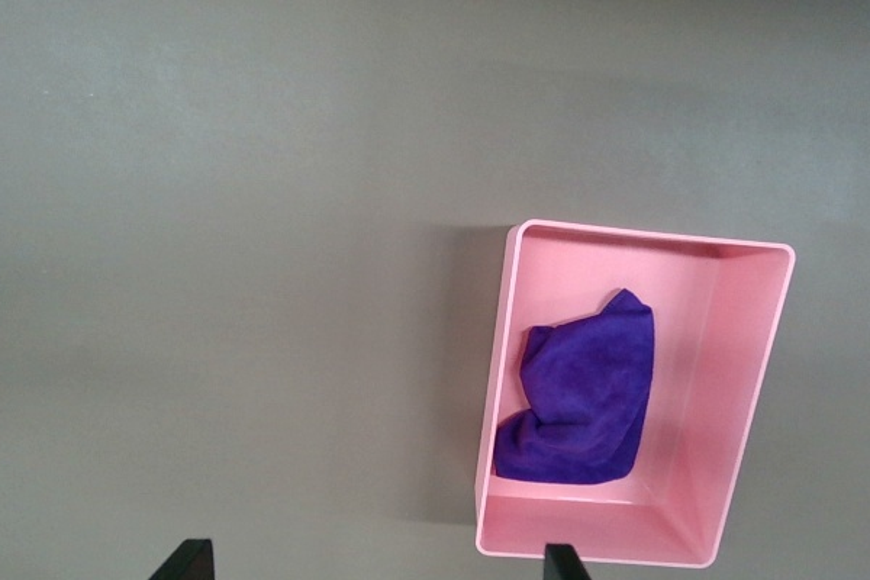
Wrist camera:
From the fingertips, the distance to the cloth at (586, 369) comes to 17.7 inches.
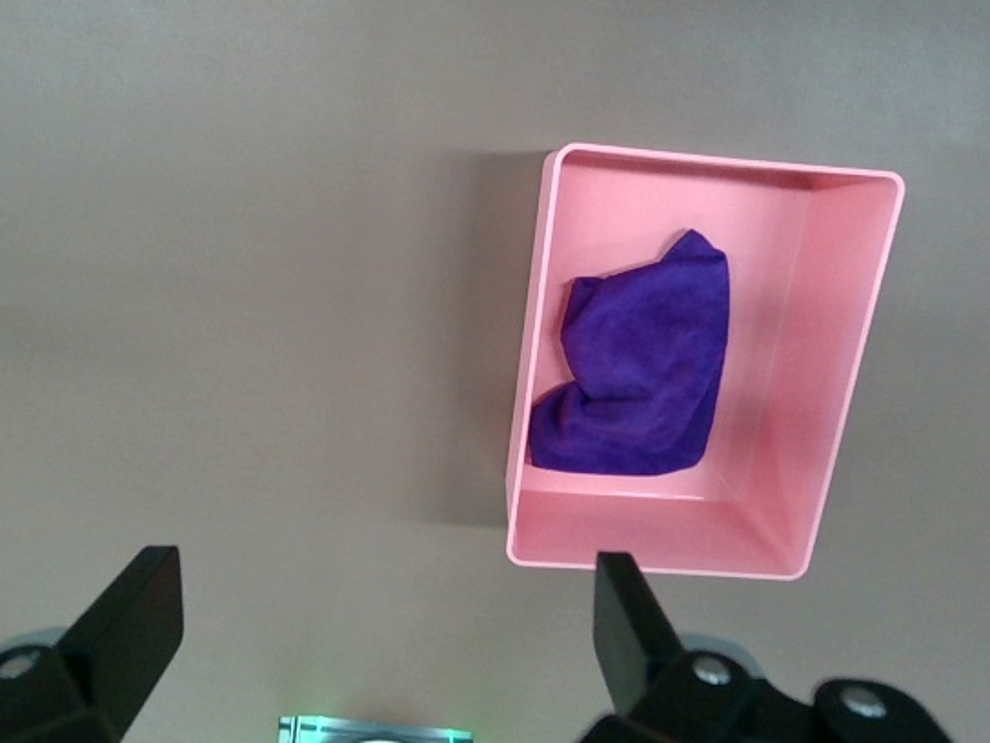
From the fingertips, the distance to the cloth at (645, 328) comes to 17.6 inches.
